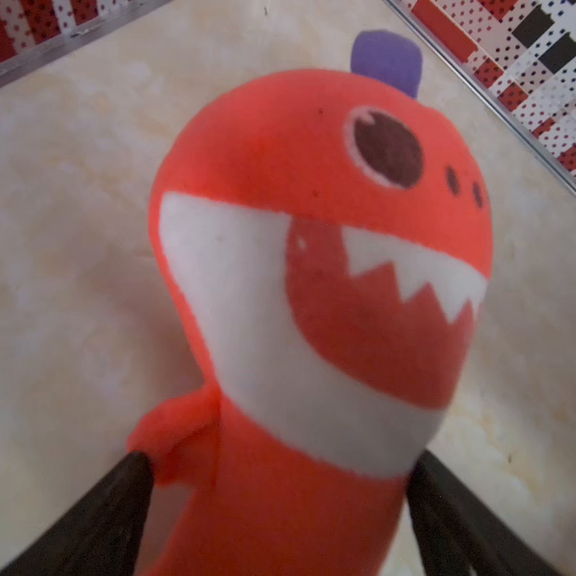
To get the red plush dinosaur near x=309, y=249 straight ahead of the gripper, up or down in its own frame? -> up
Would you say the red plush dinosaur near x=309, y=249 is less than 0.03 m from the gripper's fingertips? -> no
